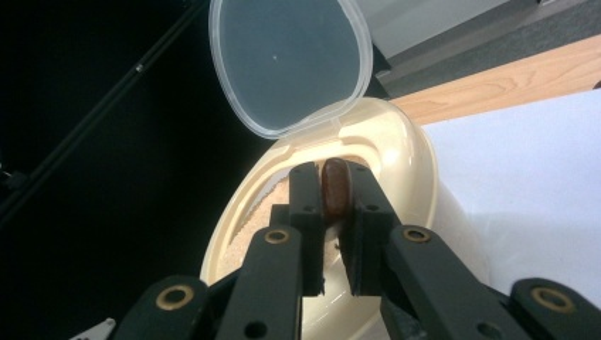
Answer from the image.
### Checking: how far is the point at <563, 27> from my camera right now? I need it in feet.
4.3

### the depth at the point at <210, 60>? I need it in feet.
4.3

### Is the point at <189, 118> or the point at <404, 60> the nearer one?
point at <189, 118>

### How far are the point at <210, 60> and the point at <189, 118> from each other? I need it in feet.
0.9

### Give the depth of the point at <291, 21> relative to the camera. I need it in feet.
0.7

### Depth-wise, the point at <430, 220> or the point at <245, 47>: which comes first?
point at <430, 220>

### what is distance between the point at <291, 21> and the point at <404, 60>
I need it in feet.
6.7

